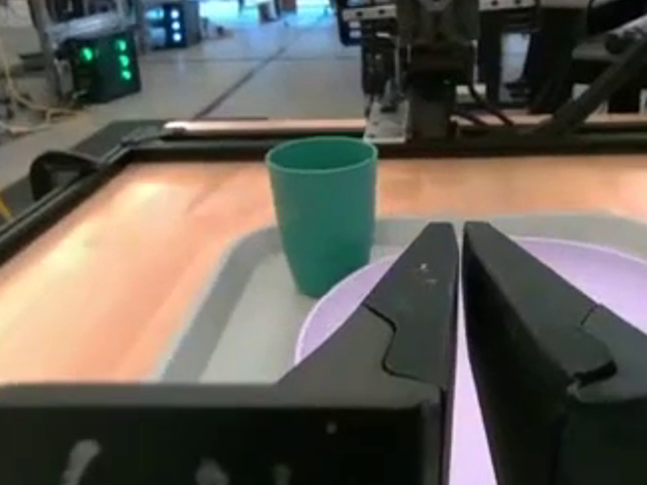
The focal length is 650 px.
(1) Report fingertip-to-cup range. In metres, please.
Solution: around 0.342 m
